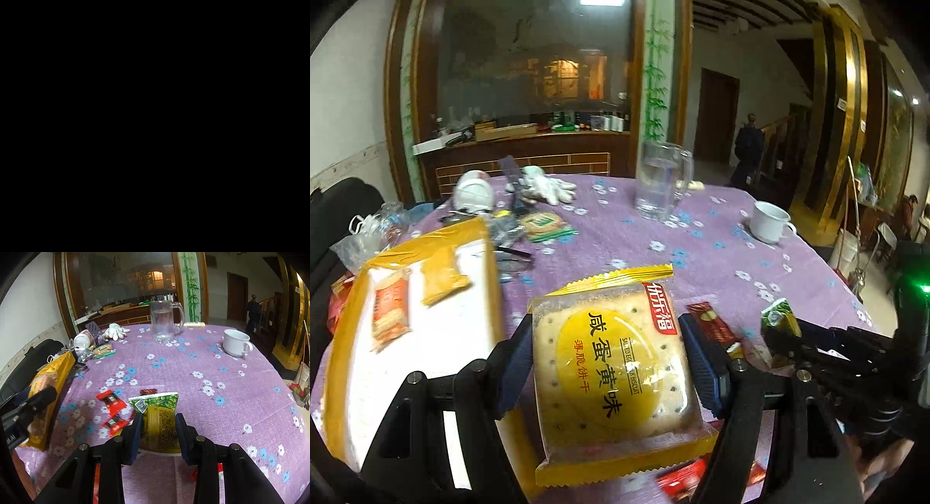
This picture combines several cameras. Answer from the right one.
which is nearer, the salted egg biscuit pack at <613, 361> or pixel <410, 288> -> The salted egg biscuit pack at <613, 361> is closest.
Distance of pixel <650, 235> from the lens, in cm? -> The camera is 41.5 centimetres from pixel <650, 235>.
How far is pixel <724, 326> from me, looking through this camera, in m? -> Depth: 0.231 metres.
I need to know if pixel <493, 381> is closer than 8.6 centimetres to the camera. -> yes
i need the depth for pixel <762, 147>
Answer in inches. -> I'd say 95.0 inches.
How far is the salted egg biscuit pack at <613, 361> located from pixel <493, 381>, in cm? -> That's roughly 4.7 centimetres.
